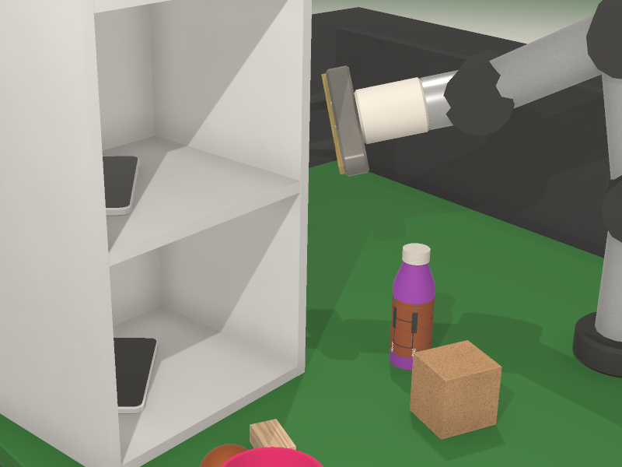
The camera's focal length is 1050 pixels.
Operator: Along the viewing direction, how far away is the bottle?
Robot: 114.2 centimetres
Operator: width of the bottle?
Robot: 4.6 centimetres
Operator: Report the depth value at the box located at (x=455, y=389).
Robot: 102.9 centimetres
